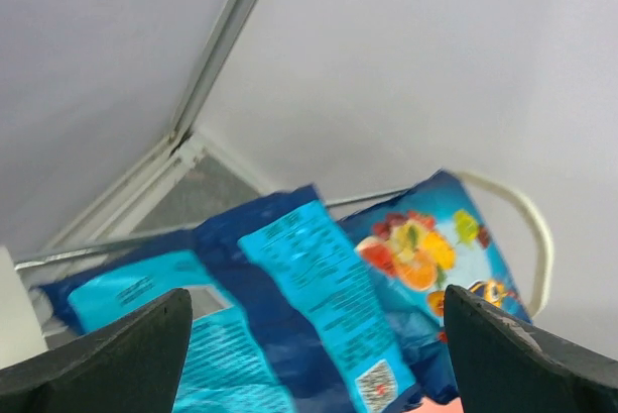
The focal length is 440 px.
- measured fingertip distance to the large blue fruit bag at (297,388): 4.6 in
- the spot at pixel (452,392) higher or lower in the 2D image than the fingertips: lower
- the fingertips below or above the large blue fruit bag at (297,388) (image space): above
